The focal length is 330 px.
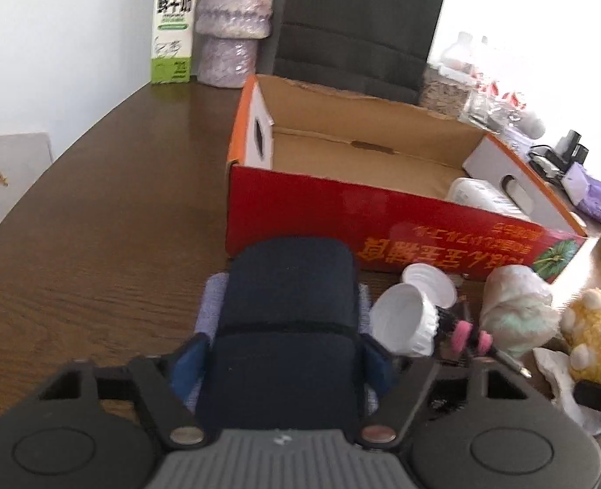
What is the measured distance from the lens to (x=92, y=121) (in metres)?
0.634

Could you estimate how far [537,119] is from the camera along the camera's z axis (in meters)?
0.582

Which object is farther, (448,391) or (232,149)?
(232,149)

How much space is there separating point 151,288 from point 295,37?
470 mm

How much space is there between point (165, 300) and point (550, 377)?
0.292 meters

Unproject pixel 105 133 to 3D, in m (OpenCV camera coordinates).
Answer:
(-0.238, -0.141, 0.336)

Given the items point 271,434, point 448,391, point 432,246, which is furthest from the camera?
point 432,246

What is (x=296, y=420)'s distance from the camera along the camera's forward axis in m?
0.105

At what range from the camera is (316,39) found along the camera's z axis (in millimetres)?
469

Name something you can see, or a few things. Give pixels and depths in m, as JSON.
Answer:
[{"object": "dark pouch", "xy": [287, 316], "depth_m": 0.144}]

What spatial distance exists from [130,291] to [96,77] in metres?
0.662

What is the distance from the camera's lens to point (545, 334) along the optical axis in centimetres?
17.6

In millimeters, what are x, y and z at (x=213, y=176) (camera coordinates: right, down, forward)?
(-81, -65, 296)

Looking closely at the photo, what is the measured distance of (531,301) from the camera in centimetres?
17.4

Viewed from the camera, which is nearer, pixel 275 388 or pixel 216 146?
pixel 275 388

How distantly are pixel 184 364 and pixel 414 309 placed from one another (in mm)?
119

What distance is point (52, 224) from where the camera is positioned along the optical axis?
211mm

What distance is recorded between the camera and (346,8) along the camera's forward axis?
1.426 ft
